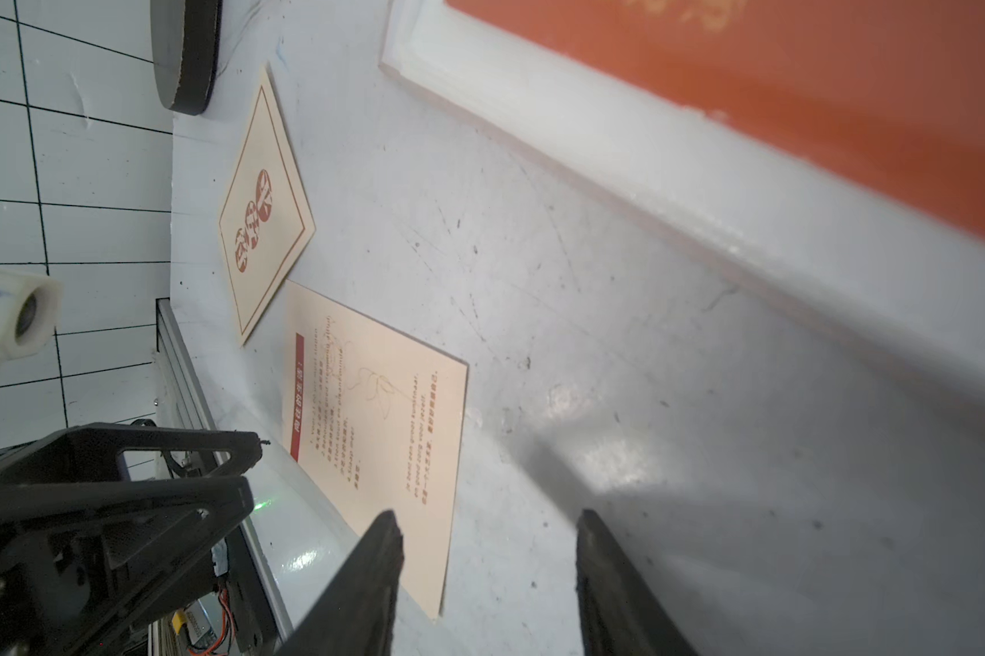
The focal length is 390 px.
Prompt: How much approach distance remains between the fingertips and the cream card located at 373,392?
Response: around 6.4 centimeters

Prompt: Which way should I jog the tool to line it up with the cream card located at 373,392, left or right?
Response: left

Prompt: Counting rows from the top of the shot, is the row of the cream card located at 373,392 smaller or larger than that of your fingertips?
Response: smaller

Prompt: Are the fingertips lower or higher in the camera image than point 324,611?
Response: higher

